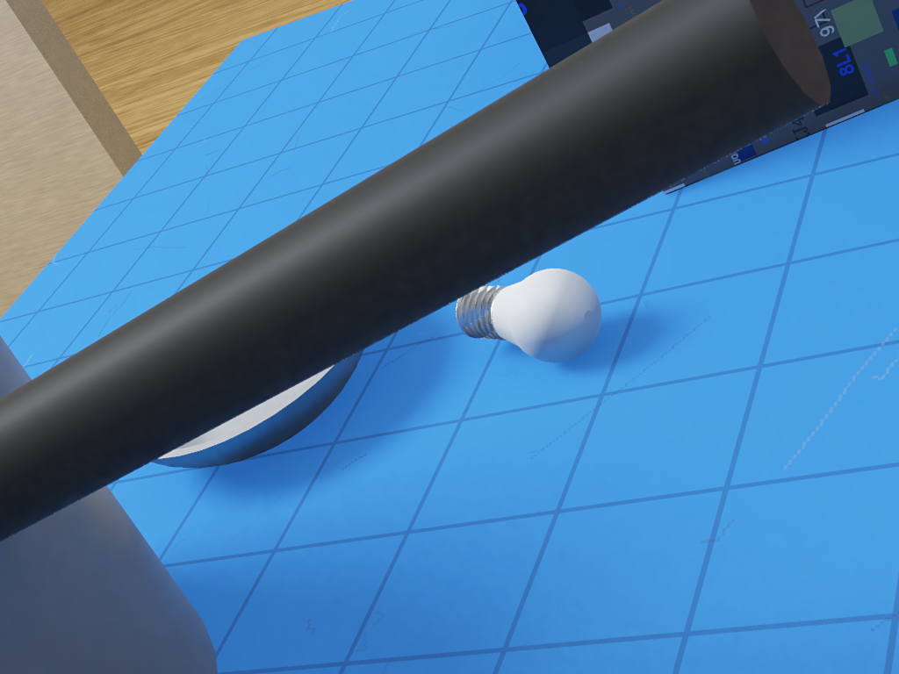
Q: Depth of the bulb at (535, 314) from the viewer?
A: 37.1 centimeters
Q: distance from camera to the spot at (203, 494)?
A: 41.7 centimeters
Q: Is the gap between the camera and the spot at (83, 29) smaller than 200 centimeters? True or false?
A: False
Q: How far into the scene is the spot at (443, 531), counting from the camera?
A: 35.1 centimeters
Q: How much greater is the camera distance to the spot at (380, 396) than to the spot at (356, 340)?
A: 18.7 centimeters
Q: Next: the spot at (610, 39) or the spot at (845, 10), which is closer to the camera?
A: The spot at (610, 39)
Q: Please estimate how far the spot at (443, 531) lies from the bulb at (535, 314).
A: 5.8 centimeters
